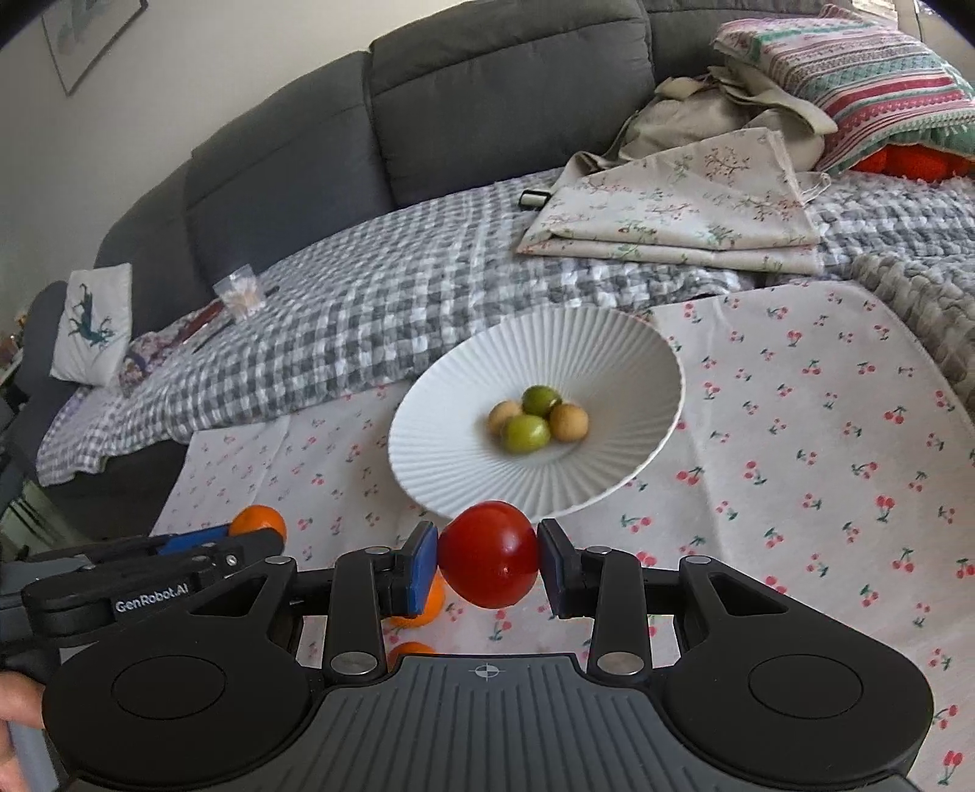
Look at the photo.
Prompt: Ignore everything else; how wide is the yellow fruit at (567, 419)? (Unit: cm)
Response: 2.7 centimetres, roughly.

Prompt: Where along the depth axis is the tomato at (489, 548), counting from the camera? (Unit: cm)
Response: 12.7 centimetres.

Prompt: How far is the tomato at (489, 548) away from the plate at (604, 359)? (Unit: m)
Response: I'd say 0.251 metres.

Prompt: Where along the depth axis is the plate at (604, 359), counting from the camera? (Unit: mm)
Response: Looks like 345 millimetres.

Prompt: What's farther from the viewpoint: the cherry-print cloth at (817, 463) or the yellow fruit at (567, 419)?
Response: The farther one is the yellow fruit.

